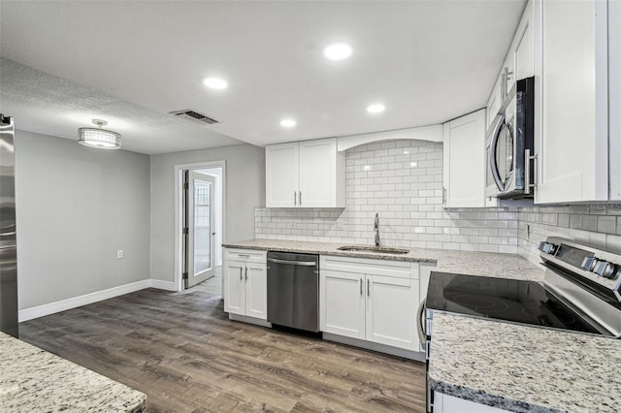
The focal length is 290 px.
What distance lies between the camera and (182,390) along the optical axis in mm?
2211

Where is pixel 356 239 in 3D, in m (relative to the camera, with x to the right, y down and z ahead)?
(0.55, 0.40, 3.51)

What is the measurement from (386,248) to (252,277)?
1558mm

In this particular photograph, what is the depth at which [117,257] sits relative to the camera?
4.68 m

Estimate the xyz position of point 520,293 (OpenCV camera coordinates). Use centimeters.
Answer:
(107, 44, 149)

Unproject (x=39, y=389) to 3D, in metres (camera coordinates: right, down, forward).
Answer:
(-0.60, 0.40, 0.65)

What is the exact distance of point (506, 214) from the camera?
273 centimetres

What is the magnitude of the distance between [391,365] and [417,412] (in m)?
0.60

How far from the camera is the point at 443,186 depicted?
2795mm

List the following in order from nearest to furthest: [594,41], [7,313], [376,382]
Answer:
[594,41] < [7,313] < [376,382]

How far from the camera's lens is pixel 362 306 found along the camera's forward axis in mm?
2812

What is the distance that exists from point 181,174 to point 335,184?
2.95 meters

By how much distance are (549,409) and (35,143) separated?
5.17m

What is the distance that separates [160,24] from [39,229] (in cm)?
379

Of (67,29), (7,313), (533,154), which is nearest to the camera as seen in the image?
(533,154)

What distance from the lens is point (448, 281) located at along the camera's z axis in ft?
5.68

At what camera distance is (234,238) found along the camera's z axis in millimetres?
4367

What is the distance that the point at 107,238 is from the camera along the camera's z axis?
4.52 metres

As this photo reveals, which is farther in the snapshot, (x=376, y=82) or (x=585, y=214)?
(x=376, y=82)

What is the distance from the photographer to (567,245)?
1.37m

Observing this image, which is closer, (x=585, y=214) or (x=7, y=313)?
(x=585, y=214)

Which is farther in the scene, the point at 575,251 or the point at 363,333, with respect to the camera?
the point at 363,333

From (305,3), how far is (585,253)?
1.54 m
